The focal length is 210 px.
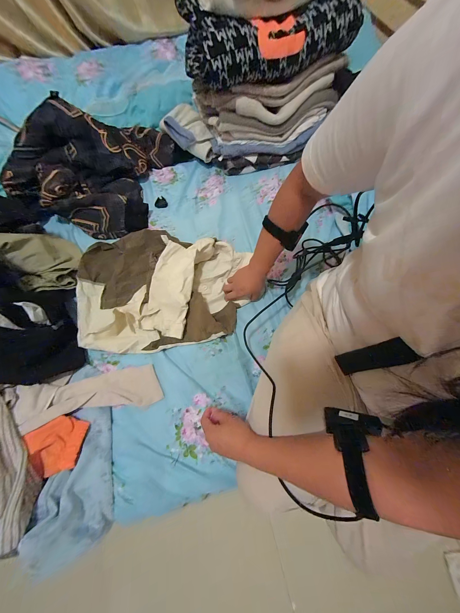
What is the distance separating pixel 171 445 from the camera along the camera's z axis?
1.493ft

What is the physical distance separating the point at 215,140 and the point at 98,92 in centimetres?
40.1

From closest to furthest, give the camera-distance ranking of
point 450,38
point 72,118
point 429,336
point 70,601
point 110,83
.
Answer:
point 450,38 → point 429,336 → point 70,601 → point 72,118 → point 110,83

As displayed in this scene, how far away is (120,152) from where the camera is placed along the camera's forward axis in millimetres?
658

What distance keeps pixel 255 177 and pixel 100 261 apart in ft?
1.835

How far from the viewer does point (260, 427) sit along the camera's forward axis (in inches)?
14.39

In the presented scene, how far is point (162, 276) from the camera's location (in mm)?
571

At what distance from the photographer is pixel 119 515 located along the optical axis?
1.333 ft

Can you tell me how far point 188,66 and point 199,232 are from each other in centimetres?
39.9

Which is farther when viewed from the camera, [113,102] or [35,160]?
[113,102]

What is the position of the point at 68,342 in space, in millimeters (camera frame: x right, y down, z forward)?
(-392, 88, 520)

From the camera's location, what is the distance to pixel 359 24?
0.547 meters

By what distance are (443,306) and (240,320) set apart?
41.4cm

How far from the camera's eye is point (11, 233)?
1.749ft

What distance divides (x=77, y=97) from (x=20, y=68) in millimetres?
226

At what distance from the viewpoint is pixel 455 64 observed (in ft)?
0.462

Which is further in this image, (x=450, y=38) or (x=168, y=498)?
(x=168, y=498)

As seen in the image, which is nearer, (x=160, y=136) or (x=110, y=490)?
(x=110, y=490)

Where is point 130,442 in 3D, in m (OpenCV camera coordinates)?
(-0.215, 0.292, 0.462)

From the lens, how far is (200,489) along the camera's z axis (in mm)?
440

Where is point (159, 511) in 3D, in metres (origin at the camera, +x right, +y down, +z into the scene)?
(-0.134, 0.394, 0.412)

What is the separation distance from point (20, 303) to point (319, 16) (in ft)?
3.126

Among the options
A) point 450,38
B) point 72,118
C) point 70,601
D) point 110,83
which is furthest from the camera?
point 110,83
